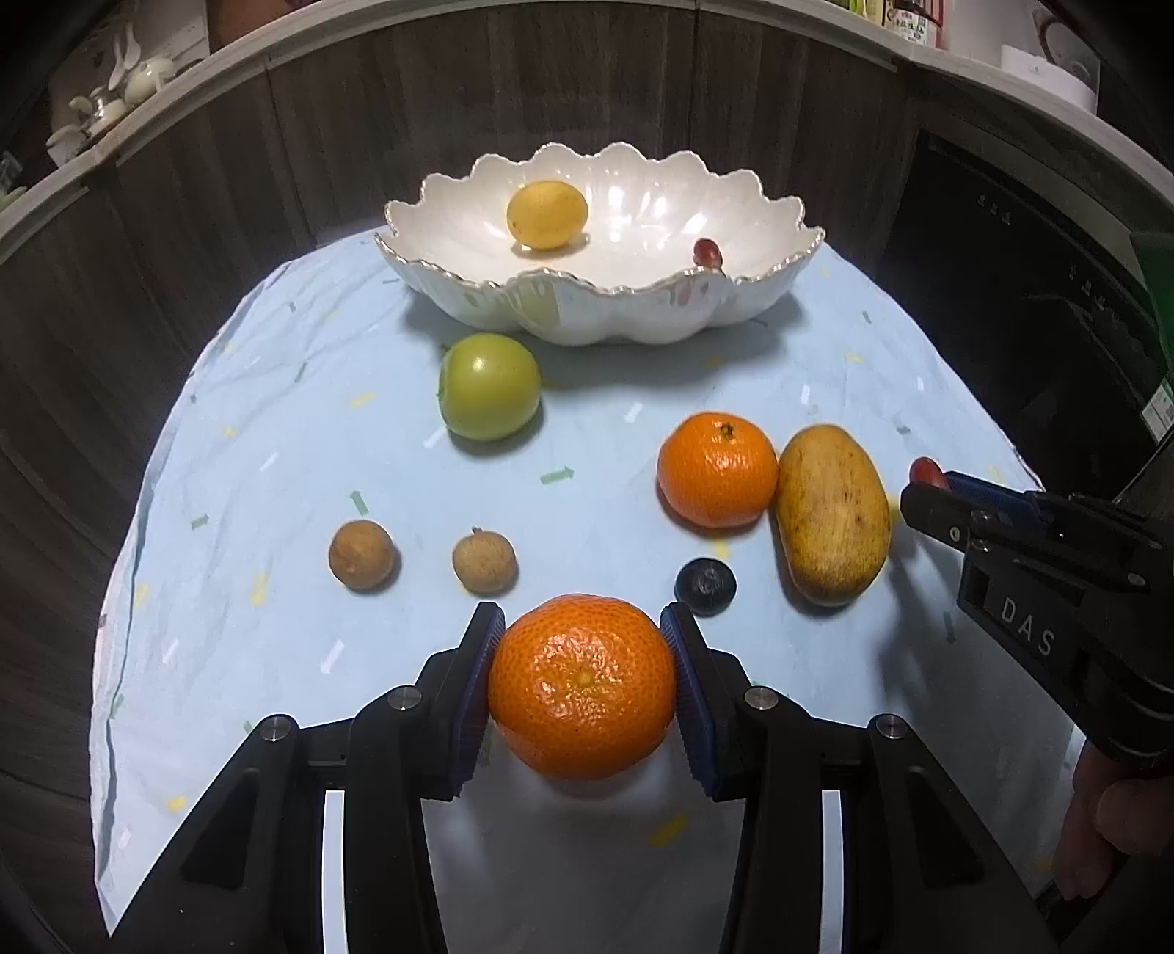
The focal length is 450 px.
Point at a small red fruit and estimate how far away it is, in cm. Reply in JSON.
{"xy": [706, 252], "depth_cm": 27.8}
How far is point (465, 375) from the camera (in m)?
0.174
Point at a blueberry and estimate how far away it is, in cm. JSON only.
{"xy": [704, 585], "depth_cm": 15.0}
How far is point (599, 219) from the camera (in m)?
0.329
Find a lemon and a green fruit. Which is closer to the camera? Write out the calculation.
Lemon: at (546, 215), depth ≈ 26.8 cm
Green fruit: at (489, 386), depth ≈ 17.6 cm
Compare the depths: 17.6 < 26.8
Closer: green fruit
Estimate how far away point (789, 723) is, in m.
0.066
